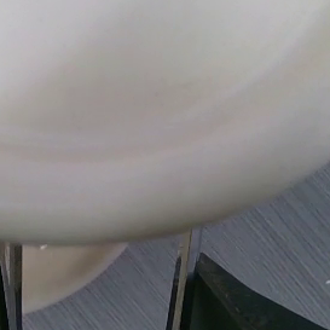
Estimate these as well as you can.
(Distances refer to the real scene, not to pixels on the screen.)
The distance from the spot at (132, 323) to the spot at (125, 320) is 5 mm.
The distance from the spot at (69, 216) to the spot at (50, 326) is 140 mm.
The distance from the spot at (323, 270) to the spot at (207, 160) is 177 mm.
The spot at (125, 320) sits 299 mm from the camera.
The depth of the spot at (279, 289) exceeds that of the spot at (69, 216) by 141 mm.
The camera depth at the spot at (323, 270) is 331 mm.
Between the spot at (207, 160) and the spot at (132, 323), the nearer to the camera turns out to be the spot at (207, 160).
The distance between the camera and the spot at (50, 326) comes out to 289 mm.
